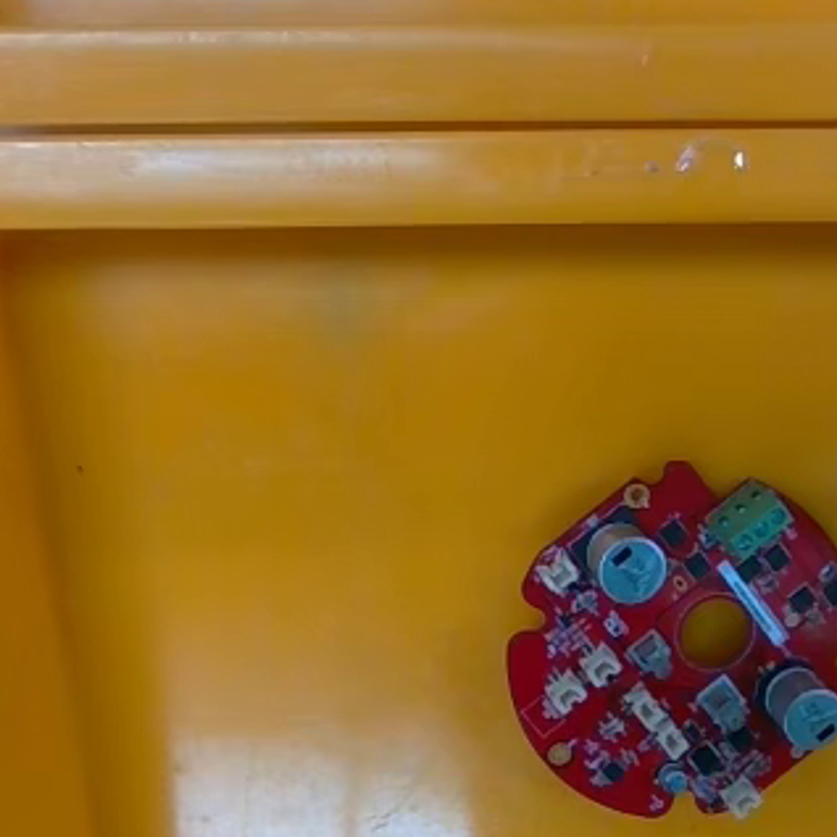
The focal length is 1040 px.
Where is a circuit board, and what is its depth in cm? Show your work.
Location: (617, 690)
Edges: (551, 765), (820, 529)
Span in pixels = √((820 − 551)² + (765 − 529)²) = 358 px
Actual span ≈ 9.2 cm
Distance = focal length × actual span / span in pixels = 1040 × 9.2 / 358 = 26.7 cm
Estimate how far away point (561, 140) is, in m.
0.172
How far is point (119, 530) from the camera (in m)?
0.261
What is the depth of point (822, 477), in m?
0.259
